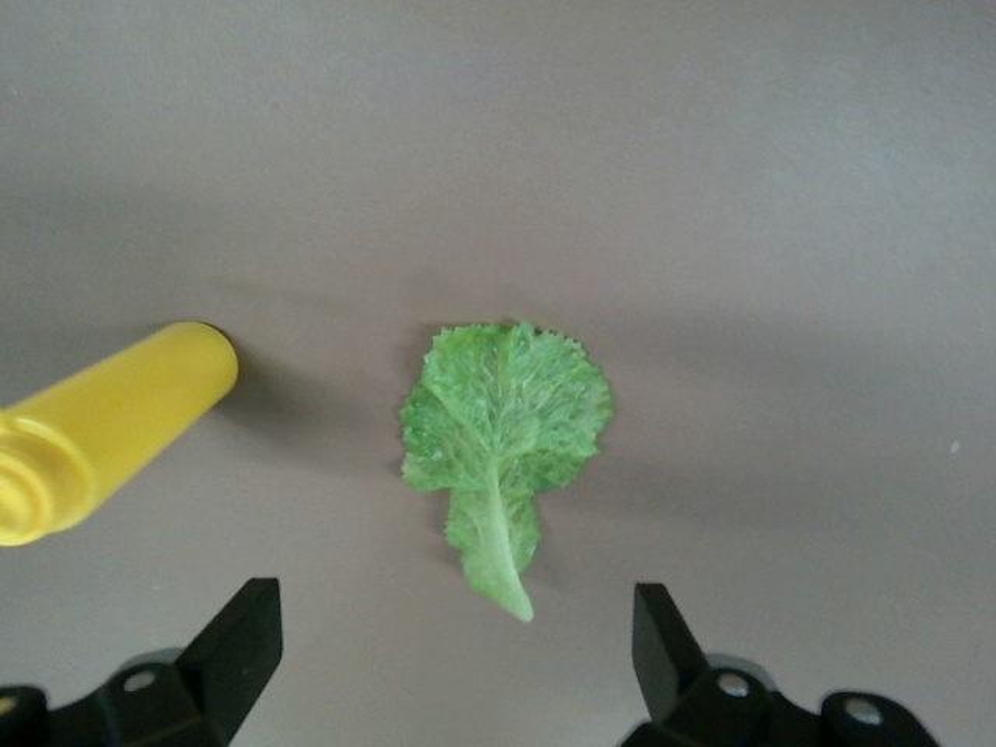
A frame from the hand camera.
Tell me the sideways offset of the yellow squeeze bottle at pixel (73, 442) relative to the end effector.

left 0.141 metres

Tell me the sideways offset of the leaf at pixel (506, 411) relative to the end effector.

right 0.015 metres

Could you estimate how far the leaf at pixel (506, 411) is from the camera?

about 0.333 metres

Suppose you drive the end effector forward by 0.09 metres. Would you still come up short of the yellow squeeze bottle at pixel (73, 442)? Write 1 for yes and 0 for no.

0

